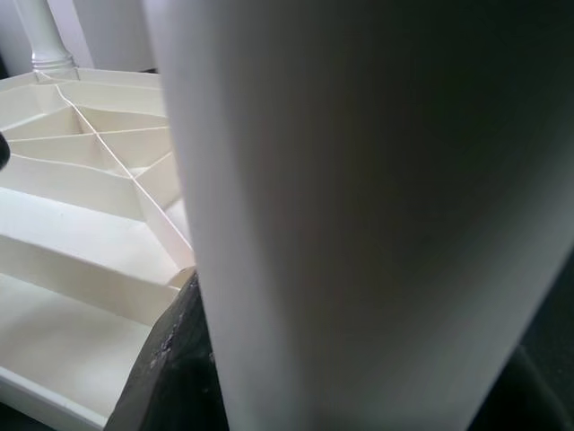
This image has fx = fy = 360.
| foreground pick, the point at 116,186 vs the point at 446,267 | The point at 446,267. |
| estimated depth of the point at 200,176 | 5.1 centimeters. |
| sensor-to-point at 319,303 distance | 5.3 centimeters. |
